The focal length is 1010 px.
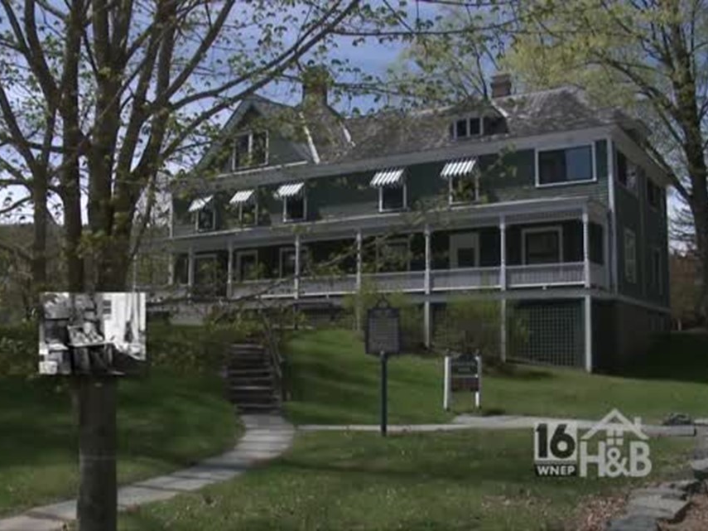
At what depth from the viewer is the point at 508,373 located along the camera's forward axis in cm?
2690

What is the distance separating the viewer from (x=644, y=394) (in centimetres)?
2428

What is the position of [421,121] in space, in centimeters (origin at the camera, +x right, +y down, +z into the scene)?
(58, -125, 880)

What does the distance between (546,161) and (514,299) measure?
483 cm

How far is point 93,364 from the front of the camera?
17.7 ft

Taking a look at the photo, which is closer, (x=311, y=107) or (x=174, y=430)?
(x=311, y=107)

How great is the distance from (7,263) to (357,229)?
25007 millimetres

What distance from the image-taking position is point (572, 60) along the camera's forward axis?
9.62 m

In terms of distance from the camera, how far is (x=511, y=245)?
34.2 m

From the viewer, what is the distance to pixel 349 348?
27.9 meters

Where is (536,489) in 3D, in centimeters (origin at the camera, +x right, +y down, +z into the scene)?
(176, 216, 978)

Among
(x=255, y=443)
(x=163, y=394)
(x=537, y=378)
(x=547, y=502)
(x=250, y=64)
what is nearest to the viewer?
(x=250, y=64)

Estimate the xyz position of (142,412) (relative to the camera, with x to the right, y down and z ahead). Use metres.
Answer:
(-3.51, 2.44, 16.75)

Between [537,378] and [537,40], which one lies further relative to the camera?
[537,378]

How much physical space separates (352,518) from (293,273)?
2178mm

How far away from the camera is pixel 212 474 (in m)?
12.0

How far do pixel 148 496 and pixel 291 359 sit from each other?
1515 centimetres

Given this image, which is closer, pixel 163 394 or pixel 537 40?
pixel 537 40

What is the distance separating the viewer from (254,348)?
24.2 metres

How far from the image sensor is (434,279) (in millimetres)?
33226

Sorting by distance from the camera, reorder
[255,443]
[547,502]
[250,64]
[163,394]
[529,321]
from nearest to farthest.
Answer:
[250,64] < [547,502] < [255,443] < [163,394] < [529,321]

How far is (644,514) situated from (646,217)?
3271 centimetres

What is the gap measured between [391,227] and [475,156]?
26.6 meters
